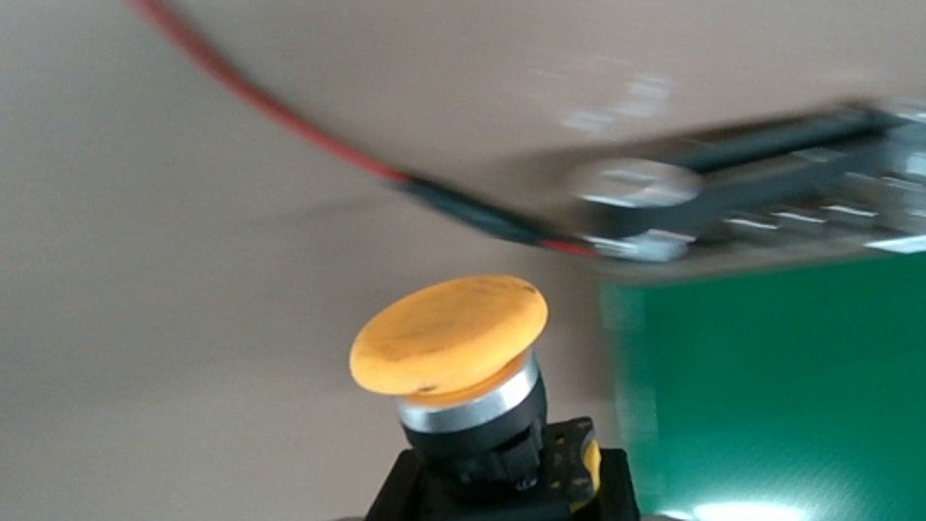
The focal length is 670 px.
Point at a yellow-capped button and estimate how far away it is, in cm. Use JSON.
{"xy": [440, 343], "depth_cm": 11.9}
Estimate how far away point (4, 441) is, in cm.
27.8
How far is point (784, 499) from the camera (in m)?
0.231
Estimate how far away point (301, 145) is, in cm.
23.2
